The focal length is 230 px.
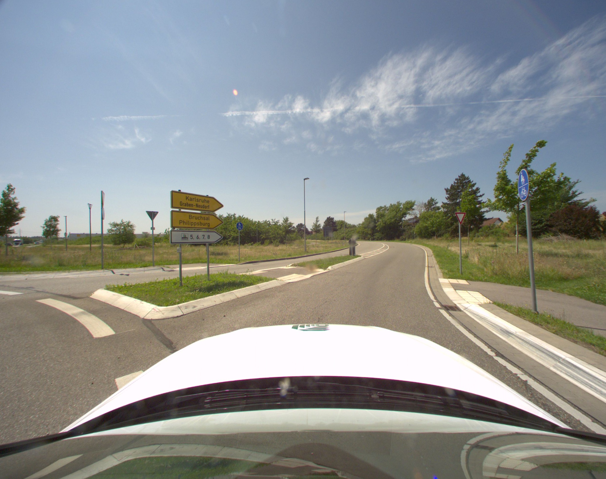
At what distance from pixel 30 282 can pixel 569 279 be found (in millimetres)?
20122

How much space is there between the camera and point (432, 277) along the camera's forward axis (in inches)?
369

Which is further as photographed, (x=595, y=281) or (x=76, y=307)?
(x=595, y=281)

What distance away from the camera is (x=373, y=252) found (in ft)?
80.9

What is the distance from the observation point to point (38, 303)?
18.4 feet

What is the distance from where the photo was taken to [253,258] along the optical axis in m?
18.2

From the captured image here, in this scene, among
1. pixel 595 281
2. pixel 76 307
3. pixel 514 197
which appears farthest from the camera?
pixel 514 197

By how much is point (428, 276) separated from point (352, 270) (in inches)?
132

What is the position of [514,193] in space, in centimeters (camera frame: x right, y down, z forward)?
(1280, -274, 1402)

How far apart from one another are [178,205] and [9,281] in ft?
29.8

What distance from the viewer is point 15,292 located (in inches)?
273

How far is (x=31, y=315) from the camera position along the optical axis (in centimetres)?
467

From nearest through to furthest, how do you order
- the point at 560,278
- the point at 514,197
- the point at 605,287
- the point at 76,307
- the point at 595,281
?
1. the point at 76,307
2. the point at 605,287
3. the point at 595,281
4. the point at 560,278
5. the point at 514,197

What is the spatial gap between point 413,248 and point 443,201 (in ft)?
91.0

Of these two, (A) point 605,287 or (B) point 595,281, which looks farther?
(B) point 595,281

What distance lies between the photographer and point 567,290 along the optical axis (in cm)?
668

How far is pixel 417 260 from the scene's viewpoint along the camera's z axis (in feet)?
54.0

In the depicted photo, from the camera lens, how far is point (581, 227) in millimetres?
28523

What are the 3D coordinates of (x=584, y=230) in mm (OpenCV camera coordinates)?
(34426, -889, 28118)

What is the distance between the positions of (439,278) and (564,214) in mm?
35707

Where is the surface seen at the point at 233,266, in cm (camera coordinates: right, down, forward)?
(-478, 179, 1466)

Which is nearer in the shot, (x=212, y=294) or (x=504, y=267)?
(x=212, y=294)

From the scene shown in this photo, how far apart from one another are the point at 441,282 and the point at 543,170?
1085 cm
